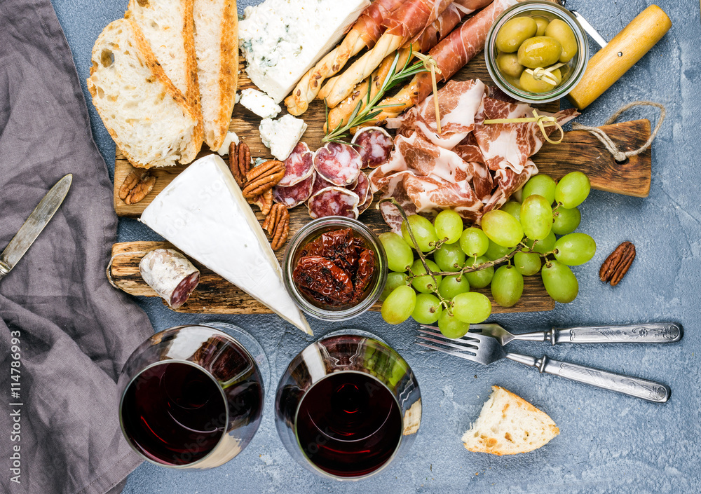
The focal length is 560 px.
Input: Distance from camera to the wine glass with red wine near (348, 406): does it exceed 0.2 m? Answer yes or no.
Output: yes
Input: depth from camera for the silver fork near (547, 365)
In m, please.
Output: 0.449 m from the camera.
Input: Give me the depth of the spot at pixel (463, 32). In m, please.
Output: I'd say 0.417 m.
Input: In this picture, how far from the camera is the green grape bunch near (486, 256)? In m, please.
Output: Depth: 0.423 m.
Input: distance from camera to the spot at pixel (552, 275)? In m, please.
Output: Roughly 0.407 m from the viewpoint.
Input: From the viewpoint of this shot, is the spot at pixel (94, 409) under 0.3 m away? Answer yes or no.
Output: no
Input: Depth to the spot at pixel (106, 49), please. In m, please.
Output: The camera is 0.403 m from the spot at pixel (106, 49).
